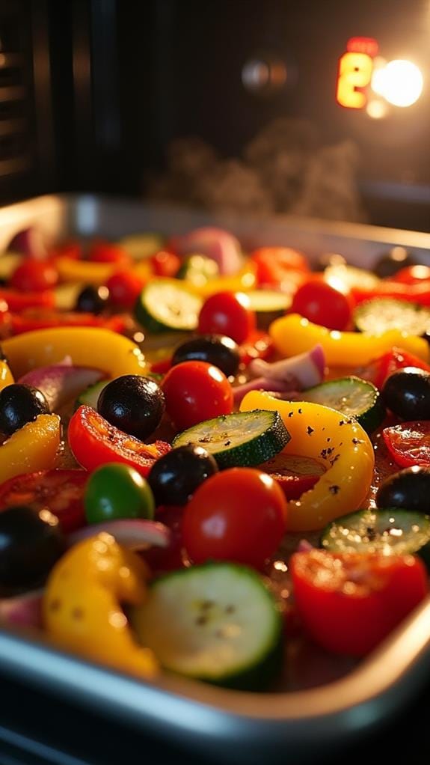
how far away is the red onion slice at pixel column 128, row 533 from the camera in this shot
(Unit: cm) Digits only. 47.6
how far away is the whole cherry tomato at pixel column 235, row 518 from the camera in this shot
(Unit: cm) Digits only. 47.2
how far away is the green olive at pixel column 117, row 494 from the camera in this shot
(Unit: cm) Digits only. 48.3
